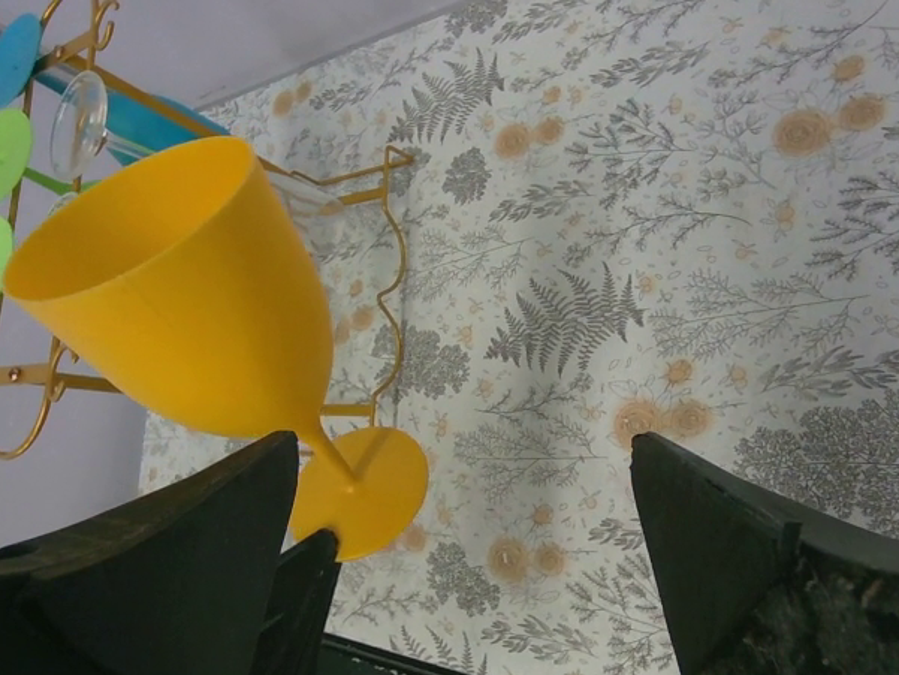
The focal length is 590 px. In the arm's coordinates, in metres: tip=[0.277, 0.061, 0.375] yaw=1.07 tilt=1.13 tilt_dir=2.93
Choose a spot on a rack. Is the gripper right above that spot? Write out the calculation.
Rack: pixel (93, 41)
Spot straight below the gripper: (712, 459)
Error right in the image ≈ -0.314 m
Error up in the image ≈ 0.274 m
Image right, in the arm's axes = (cos(yaw), sin(yaw)) = (cos(1.07), sin(1.07)) = (0.480, 0.877)
Image up, in the arm's axes = (-sin(yaw), cos(yaw)) = (-0.877, 0.480)
Move = error right * image right + error up * image up = -0.314 * (0.480, 0.877) + 0.274 * (-0.877, 0.480) = (-0.391, -0.144) m
New position = tip + move = (0.277, 0.061) + (-0.391, -0.144) = (-0.114, -0.083) m
Length of the move = sqrt((-0.391)^2 + (-0.144)^2) = 0.417 m
Lined up (within 0.02 m)? 0.417 >= 0.02, so no
